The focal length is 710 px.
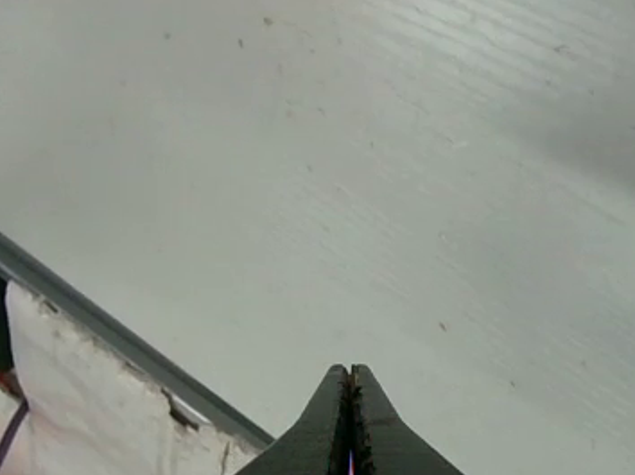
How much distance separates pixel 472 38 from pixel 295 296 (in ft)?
0.420

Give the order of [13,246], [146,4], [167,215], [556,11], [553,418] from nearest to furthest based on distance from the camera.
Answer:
[556,11] < [553,418] < [146,4] < [167,215] < [13,246]

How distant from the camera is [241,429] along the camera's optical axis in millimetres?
343

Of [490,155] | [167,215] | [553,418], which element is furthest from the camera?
[167,215]

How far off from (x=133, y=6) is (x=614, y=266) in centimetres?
19.9

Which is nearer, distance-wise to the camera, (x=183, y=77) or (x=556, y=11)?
(x=556, y=11)

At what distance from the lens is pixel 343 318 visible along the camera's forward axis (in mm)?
277

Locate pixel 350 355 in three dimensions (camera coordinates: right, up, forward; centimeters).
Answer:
(1.3, -4.8, 28.2)

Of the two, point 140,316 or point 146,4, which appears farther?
point 140,316

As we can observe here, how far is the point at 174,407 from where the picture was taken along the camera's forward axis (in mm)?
362

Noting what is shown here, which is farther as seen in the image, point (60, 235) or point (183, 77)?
point (60, 235)

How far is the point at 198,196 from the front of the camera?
0.979 feet

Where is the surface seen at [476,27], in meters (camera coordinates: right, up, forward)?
(0.046, 0.060, 0.203)

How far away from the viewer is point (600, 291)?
21.0 centimetres

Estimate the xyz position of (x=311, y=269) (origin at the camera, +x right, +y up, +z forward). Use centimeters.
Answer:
(-0.2, -1.3, 27.7)

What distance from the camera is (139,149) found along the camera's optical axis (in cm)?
30.9

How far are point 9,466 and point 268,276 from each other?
13.91 inches

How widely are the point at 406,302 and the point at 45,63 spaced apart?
19.5cm

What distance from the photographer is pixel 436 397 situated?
0.865 feet

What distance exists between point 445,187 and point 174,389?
0.197 metres

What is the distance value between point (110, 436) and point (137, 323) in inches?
3.58

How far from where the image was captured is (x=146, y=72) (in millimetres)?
288

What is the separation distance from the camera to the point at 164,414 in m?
0.366
